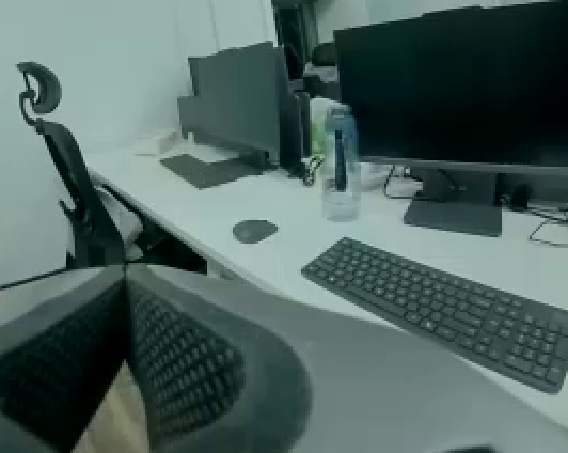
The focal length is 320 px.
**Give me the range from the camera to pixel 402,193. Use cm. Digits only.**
93

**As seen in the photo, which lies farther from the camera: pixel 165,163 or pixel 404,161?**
pixel 165,163

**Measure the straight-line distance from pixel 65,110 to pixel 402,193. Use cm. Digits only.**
153

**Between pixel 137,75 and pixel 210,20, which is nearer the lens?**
pixel 137,75

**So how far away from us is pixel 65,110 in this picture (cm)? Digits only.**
131

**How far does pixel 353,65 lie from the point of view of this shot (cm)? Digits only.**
75

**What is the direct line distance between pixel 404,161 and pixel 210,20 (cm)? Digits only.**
174

